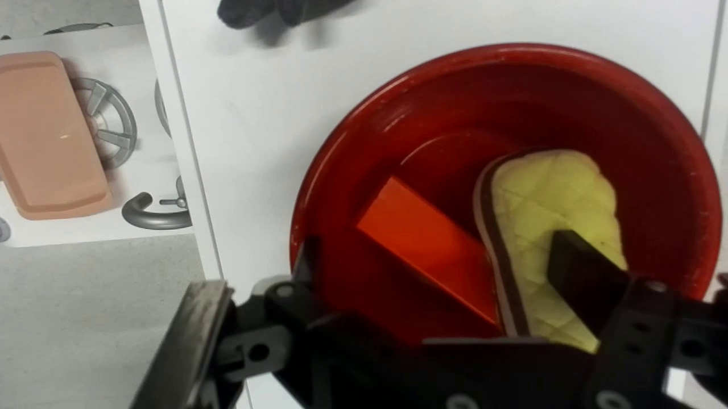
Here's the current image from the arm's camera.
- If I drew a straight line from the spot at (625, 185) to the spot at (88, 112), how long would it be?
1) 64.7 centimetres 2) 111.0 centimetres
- 1
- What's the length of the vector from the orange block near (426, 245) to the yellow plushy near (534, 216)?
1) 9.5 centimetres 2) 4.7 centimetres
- 2
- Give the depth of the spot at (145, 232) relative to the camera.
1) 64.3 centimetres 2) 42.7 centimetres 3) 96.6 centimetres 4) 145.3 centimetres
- 1
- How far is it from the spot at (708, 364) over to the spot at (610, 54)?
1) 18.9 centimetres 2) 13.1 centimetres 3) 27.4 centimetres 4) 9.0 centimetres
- 2
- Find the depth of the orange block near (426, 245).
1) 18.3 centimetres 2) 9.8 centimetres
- 1
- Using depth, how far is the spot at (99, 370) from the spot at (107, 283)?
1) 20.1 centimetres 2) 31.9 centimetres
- 2
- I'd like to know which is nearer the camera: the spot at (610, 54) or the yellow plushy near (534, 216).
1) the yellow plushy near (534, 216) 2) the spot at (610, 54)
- 1
